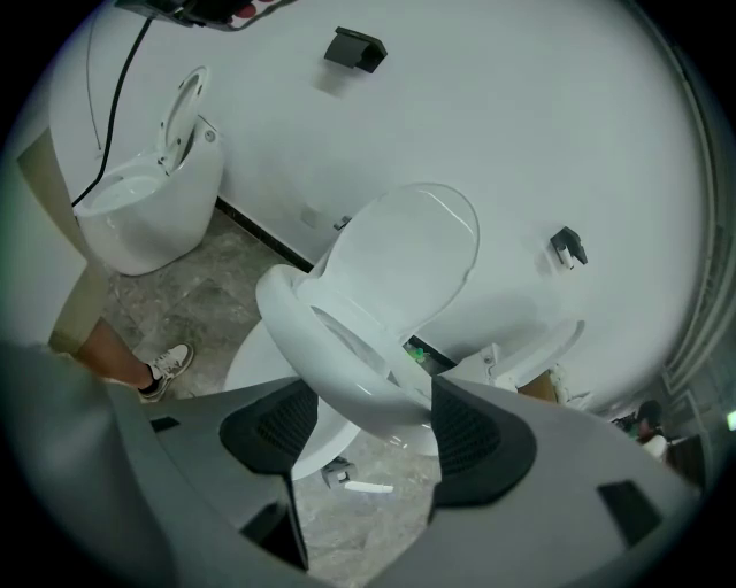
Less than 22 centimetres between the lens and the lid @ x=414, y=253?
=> No
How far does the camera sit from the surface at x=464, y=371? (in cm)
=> 89.4 centimetres
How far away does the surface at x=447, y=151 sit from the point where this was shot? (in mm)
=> 490 millimetres
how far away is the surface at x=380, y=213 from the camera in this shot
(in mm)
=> 406 millimetres
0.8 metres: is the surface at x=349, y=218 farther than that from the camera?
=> No
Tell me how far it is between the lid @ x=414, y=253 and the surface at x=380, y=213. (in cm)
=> 13.5 centimetres
